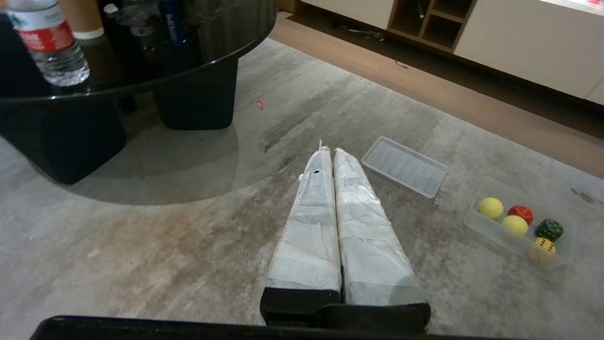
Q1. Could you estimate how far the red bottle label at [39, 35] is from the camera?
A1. About 17.8 inches.

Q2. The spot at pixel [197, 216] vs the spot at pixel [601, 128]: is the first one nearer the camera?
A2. Yes.

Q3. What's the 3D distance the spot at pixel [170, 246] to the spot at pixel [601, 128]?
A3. About 72.5 inches.

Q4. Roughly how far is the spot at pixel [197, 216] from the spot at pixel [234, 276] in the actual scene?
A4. About 8.5 inches.

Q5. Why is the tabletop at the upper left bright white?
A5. It isn't white; the tabletop at the upper left is dark and glossy.

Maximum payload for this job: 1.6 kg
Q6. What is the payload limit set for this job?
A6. 1.6 kg

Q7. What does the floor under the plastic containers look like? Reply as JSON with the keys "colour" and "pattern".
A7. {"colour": "grey", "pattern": "mottled"}

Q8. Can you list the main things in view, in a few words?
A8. Dark round table, bottles, gripper, plastic containers, small balls, cabinet

